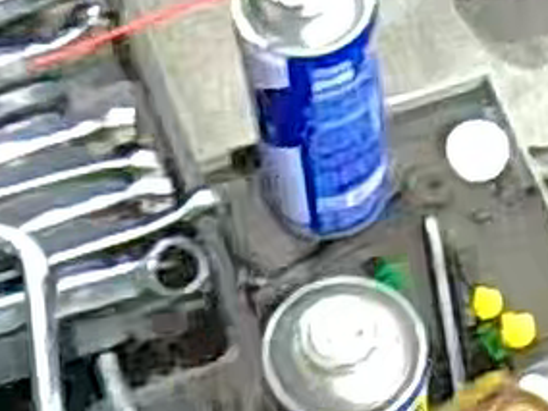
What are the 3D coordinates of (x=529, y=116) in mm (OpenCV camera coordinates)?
(330, -114, 1734)

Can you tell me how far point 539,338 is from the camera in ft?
2.267

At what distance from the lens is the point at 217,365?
676 mm

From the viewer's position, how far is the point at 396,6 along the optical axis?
1785 millimetres

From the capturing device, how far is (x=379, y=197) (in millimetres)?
717

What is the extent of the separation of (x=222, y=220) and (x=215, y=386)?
8.7cm

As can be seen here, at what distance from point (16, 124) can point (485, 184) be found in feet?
0.841

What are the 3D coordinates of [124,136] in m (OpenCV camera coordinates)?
(-0.080, -0.037, 0.731)

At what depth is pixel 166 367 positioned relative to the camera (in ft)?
2.201

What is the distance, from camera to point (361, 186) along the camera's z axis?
2.290ft

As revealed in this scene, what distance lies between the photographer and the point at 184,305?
677 millimetres

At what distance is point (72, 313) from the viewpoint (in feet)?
2.169

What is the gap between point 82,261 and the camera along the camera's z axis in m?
0.676

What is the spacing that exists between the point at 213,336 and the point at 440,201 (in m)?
0.147

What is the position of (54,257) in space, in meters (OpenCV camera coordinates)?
(-0.107, 0.025, 0.673)

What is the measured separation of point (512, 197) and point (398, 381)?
0.751ft
